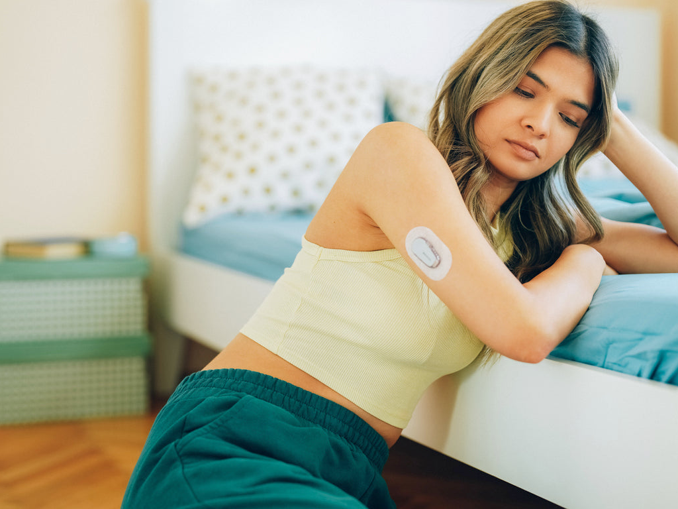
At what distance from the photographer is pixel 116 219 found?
2.54m

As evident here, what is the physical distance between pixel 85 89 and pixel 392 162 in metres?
1.84

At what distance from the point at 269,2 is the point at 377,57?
43 centimetres

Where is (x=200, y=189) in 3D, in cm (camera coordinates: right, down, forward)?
(-42, -20, 222)

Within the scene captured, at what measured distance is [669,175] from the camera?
45.8 inches

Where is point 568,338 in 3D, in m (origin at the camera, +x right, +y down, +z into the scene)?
(0.31, 0.11, 0.99)

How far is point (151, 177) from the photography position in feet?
8.00

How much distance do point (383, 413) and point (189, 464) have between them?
0.97 ft

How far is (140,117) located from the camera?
2553mm

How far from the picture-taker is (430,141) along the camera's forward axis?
3.11ft

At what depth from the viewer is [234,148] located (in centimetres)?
222

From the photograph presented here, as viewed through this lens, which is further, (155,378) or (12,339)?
(155,378)

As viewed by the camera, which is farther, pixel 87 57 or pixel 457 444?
pixel 87 57

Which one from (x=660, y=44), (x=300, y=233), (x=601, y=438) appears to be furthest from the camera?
(x=660, y=44)

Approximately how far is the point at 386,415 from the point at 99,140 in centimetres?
181

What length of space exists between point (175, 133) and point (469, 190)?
1635 mm

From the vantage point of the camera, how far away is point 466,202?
3.33ft

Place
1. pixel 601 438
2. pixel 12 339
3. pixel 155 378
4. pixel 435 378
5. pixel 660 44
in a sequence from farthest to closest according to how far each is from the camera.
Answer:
pixel 660 44 > pixel 155 378 > pixel 12 339 > pixel 435 378 > pixel 601 438

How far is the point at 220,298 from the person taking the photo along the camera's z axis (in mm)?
2004

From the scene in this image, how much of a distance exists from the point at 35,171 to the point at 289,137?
88 centimetres

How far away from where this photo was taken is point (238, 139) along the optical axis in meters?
2.23

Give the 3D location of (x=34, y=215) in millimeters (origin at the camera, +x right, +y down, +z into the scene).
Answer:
(-1012, -131, 2444)

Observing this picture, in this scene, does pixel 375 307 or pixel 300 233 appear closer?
pixel 375 307
